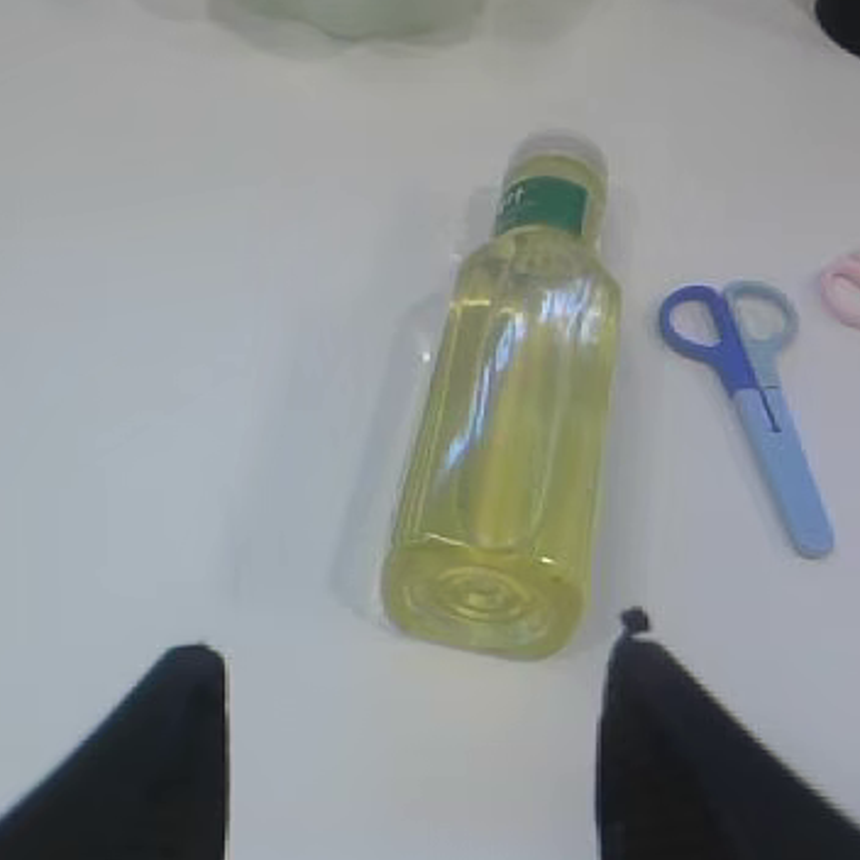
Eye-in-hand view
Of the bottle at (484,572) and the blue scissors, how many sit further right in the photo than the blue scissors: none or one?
None.
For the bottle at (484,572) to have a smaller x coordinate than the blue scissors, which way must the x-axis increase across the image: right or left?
Right.
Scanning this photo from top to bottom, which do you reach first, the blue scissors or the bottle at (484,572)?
The blue scissors.
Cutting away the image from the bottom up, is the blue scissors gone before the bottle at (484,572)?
No.
